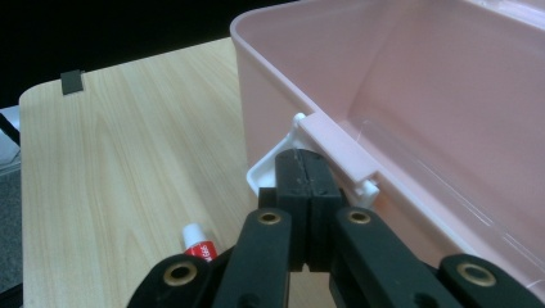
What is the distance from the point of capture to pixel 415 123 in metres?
0.252

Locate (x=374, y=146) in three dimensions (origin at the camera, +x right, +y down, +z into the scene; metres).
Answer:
(0.098, -0.007, 0.268)

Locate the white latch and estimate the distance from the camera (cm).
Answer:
(266, 171), 9.7 cm

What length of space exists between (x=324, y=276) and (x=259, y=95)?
12.7 centimetres

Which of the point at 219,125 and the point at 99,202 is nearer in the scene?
the point at 99,202

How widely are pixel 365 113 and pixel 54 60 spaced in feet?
2.020

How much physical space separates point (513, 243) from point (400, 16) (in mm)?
192

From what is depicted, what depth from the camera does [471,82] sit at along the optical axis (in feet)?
0.651

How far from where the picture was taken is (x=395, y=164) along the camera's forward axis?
0.830 ft

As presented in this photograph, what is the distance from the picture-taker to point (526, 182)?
0.193 metres

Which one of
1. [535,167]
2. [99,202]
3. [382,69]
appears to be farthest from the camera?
[382,69]

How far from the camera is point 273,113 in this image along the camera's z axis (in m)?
0.136

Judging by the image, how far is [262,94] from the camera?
0.459ft

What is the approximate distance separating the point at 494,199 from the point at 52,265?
0.326 m

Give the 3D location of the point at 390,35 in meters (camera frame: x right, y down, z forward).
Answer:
(0.098, -0.099, 0.232)

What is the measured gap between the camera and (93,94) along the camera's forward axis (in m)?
0.308

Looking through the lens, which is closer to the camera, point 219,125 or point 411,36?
point 411,36

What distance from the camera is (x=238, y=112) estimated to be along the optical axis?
29.5cm
